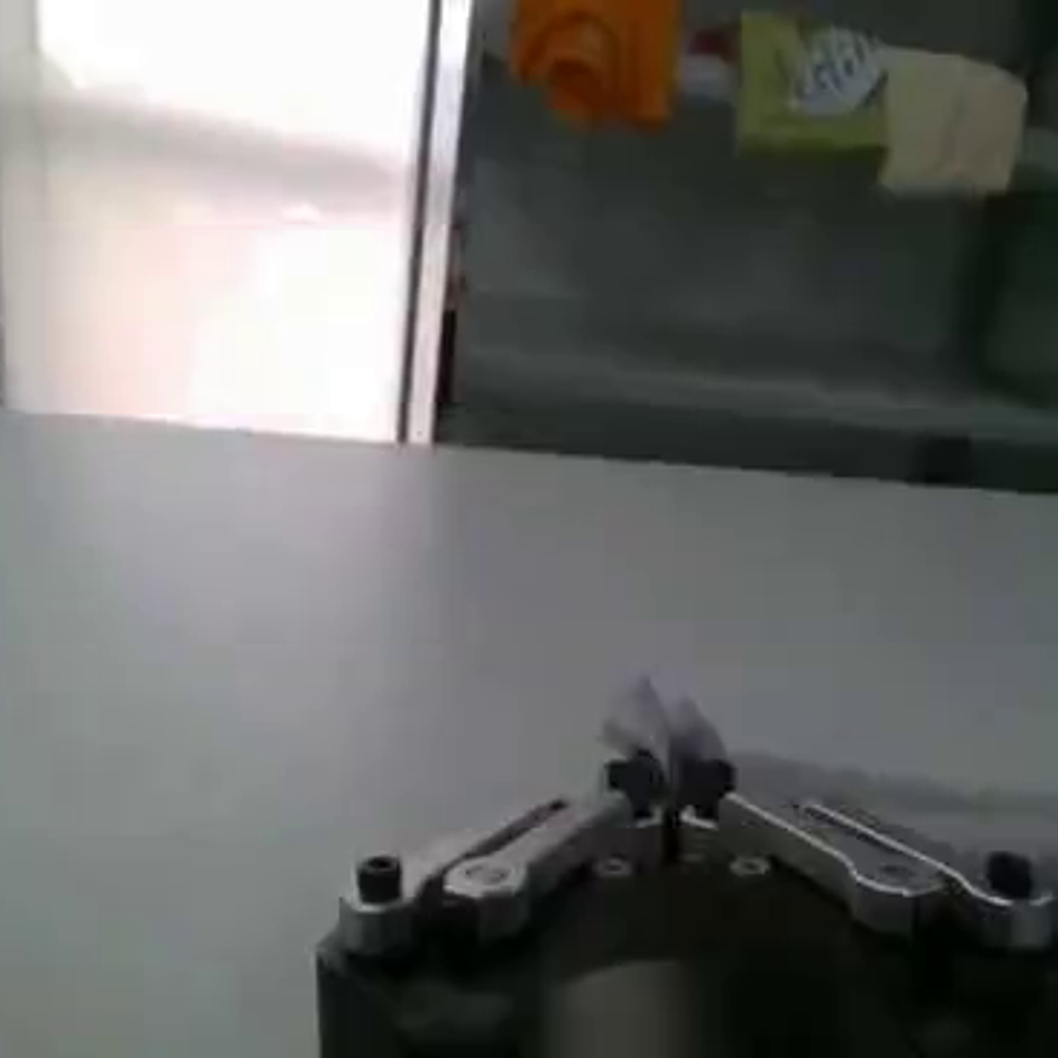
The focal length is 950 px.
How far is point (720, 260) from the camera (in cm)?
151.6
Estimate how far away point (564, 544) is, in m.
0.48
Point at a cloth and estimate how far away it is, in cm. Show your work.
Location: (593, 50)
Endpoints: (510, 61), (677, 61)
Apparent span = 677 − 510 = 167 px
True span ≈ 18.3 cm
Depth = focal length × true span ÷ apparent span = 950 × 18.3 ÷ 167 = 104.1 cm
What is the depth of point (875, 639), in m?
0.44
